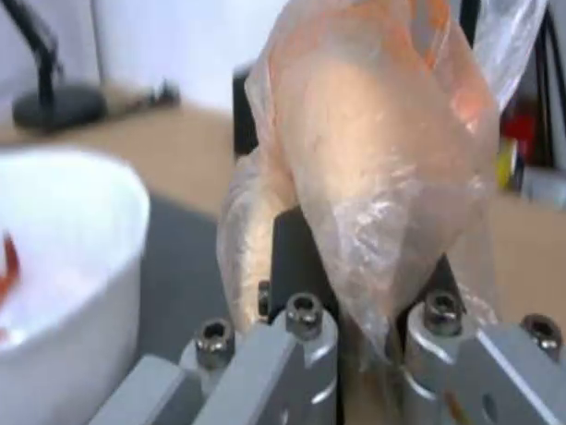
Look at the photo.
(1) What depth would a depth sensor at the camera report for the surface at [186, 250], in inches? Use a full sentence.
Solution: The estimated depth of the surface at [186, 250] from the camera is 19.7 inches.
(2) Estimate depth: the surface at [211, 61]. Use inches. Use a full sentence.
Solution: The photo places the surface at [211, 61] at a depth of 31.9 inches.
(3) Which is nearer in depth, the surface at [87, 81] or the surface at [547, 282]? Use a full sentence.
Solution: Of the surface at [547, 282] and the surface at [87, 81], the one nearer the lens is the surface at [547, 282].
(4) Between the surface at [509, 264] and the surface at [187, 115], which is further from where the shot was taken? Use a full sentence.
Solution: Comparing the surface at [509, 264] and the surface at [187, 115], the more distant object is the surface at [187, 115].
